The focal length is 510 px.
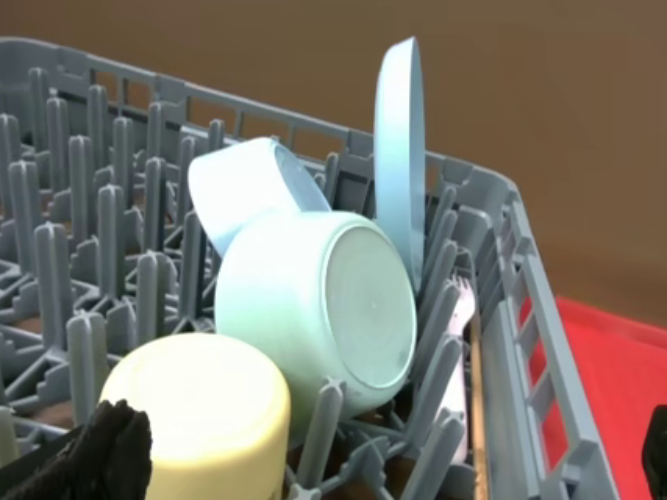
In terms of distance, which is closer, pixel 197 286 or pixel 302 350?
pixel 302 350

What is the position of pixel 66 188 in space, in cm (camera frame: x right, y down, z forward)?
(-21.7, -5.1, 44.4)

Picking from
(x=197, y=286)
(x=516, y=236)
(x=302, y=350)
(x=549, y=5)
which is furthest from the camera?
(x=549, y=5)

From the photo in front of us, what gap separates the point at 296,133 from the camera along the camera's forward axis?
0.493 meters

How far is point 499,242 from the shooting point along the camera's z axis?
1.385 feet

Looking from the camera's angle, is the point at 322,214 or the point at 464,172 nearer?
the point at 322,214

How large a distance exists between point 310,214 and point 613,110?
1.489 feet

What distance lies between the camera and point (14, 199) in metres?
0.322

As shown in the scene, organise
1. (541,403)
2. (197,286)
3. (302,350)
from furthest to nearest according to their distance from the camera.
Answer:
(197,286) > (541,403) > (302,350)

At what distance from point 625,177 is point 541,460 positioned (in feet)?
1.525

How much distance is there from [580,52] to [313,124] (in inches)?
11.78

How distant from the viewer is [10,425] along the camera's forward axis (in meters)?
0.177

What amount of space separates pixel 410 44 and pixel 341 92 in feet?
0.823

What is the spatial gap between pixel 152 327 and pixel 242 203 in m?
0.080

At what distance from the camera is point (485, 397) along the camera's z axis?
0.321 metres

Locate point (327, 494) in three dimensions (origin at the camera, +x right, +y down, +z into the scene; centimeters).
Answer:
(-0.3, 12.5, 25.9)

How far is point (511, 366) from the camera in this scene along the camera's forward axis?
29.5 cm

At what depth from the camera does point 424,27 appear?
529 mm

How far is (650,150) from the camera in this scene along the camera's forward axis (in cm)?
55.1

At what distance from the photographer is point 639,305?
1.671 feet

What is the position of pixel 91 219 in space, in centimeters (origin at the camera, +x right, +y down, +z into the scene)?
(-17.4, -2.2, 39.1)

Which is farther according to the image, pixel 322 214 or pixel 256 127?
pixel 256 127

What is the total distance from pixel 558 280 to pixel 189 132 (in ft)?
1.328
